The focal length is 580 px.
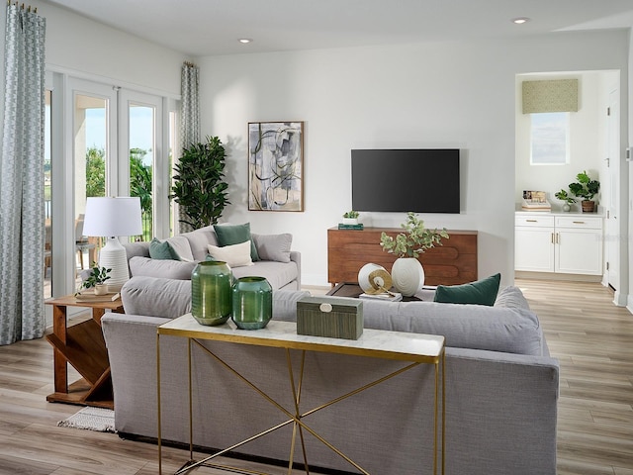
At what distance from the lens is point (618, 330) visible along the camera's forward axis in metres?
5.05

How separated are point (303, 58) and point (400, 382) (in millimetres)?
5394

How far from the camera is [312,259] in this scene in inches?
280

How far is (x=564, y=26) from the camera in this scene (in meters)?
5.75

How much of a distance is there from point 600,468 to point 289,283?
3501mm

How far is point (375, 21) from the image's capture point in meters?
5.57

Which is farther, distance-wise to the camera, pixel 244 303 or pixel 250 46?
pixel 250 46

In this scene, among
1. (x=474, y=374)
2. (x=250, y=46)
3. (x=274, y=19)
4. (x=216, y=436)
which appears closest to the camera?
(x=474, y=374)

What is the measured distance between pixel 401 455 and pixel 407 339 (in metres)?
0.55

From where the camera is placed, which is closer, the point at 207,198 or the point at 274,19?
the point at 274,19

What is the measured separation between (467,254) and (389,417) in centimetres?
406

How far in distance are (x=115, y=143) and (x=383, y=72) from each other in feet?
10.1

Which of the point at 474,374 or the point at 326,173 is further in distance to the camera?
the point at 326,173

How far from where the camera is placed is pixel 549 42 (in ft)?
20.2

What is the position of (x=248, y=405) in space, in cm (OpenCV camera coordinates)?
(-30, 74, 258)

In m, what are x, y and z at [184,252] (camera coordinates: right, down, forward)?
(-1.08, 0.12, 4.74)

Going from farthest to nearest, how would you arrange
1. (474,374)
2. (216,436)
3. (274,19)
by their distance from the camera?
(274,19) → (216,436) → (474,374)

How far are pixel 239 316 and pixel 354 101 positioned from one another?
4.96 metres

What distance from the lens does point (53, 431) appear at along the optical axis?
9.75 ft

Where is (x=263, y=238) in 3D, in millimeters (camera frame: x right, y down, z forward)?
(-534, 15, 5871)

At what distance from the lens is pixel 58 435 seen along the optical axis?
292 cm

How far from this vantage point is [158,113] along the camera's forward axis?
6.86 metres

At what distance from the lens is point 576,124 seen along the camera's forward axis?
7574 millimetres
